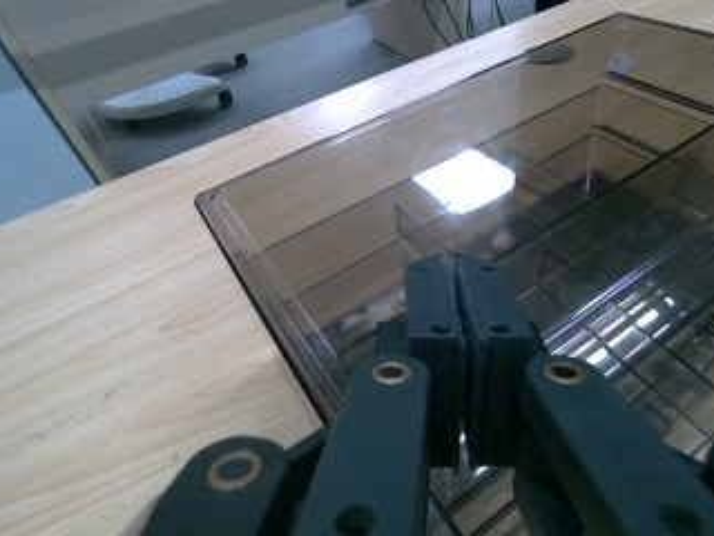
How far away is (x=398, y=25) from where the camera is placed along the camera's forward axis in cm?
180.8

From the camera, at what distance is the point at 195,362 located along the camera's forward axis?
25.8 centimetres

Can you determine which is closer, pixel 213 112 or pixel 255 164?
pixel 255 164

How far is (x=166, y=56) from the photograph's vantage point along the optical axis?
1242 mm

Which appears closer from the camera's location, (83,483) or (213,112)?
(83,483)

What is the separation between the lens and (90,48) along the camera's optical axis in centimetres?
115.2

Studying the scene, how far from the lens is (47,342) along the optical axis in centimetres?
28.6

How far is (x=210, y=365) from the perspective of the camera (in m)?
0.254

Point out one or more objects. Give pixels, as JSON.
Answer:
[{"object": "lid", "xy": [599, 213]}]

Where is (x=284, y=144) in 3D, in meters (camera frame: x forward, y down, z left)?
(0.400, -0.101, 0.058)

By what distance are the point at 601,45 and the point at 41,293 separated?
1.167 feet

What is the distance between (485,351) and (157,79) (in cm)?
137.3

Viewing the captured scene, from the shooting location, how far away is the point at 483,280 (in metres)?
0.100

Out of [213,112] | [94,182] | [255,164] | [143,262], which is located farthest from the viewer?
[213,112]

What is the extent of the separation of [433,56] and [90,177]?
1092 millimetres

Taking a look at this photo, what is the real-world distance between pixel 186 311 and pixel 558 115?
0.233 m

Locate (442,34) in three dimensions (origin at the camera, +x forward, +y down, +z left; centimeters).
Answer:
(159.0, -77.7, -28.8)

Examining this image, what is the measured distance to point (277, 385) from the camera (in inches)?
9.41
